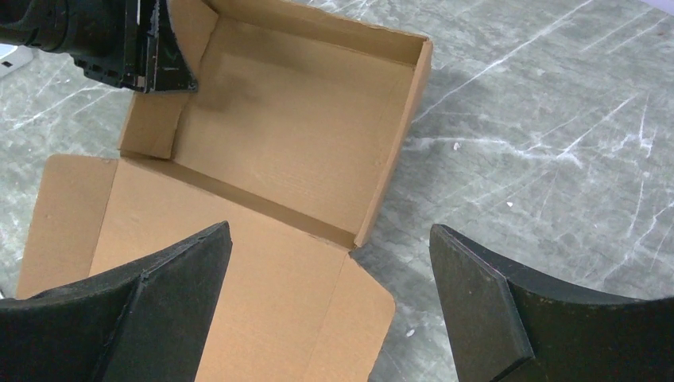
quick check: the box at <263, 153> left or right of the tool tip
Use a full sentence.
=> In the photo, the box at <263, 153> is found to the left of the gripper.
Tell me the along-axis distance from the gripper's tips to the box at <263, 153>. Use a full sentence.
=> For the fingertips to be even with the box at <263, 153>, the arm must advance 0.196 m.
